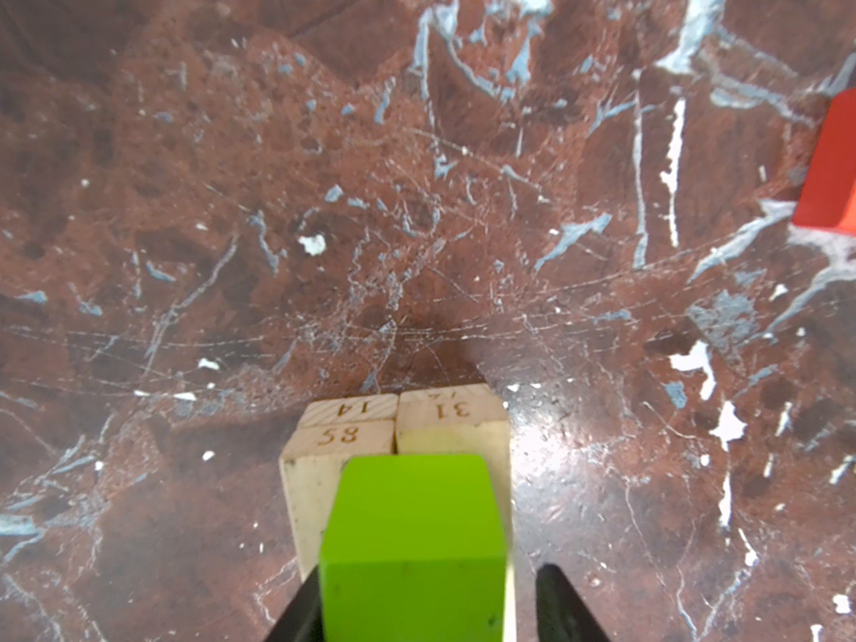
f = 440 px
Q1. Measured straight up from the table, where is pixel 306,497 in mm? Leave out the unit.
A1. 29

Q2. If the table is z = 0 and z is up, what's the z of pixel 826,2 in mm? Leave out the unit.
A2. 0

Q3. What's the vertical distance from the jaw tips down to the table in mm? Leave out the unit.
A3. 39

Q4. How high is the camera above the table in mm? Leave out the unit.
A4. 115

